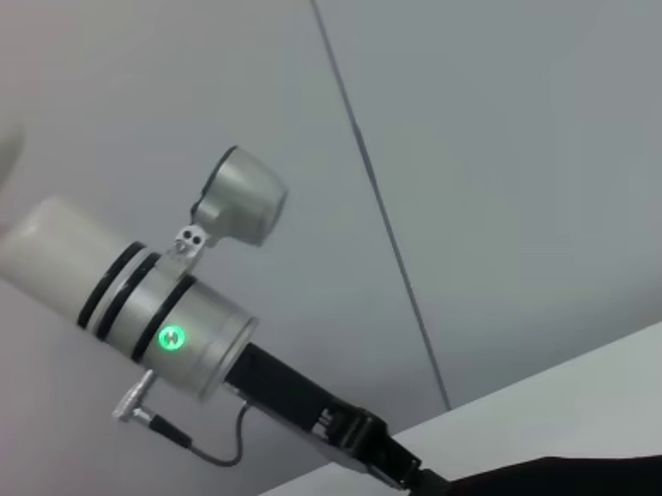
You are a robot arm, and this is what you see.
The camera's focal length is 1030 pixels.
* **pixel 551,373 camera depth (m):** 0.82
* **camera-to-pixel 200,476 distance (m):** 0.86
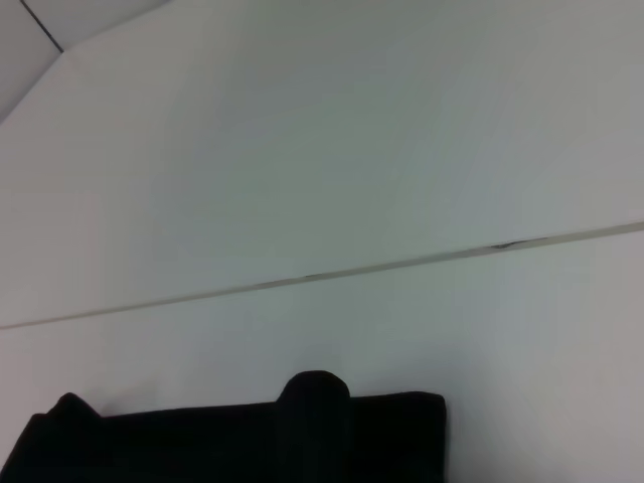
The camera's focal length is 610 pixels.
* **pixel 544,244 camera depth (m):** 0.30
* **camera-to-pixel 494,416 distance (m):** 0.25
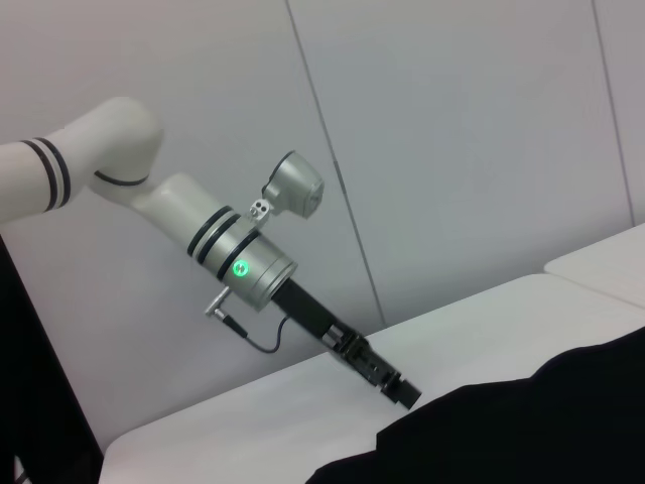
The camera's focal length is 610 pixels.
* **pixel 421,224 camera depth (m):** 0.86
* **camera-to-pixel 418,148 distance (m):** 0.83
